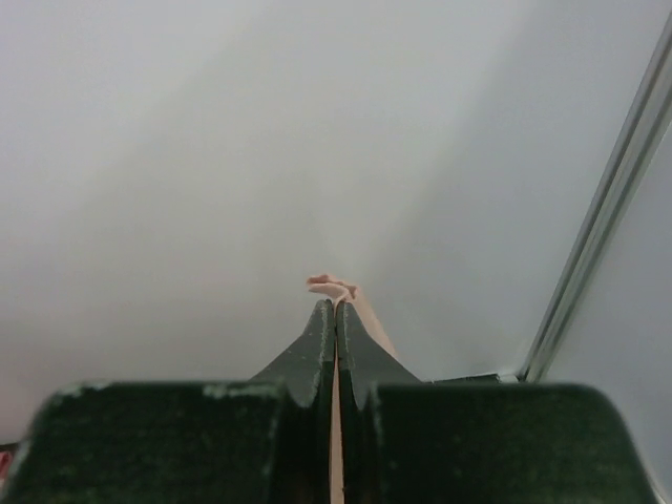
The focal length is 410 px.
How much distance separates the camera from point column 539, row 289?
64.1cm

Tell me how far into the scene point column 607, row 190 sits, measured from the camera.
51.7cm

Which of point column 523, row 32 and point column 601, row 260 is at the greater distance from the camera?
point column 601, row 260

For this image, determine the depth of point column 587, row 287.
60.3cm

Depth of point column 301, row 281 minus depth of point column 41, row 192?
13.4cm

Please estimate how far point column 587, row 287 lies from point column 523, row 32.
38.4cm

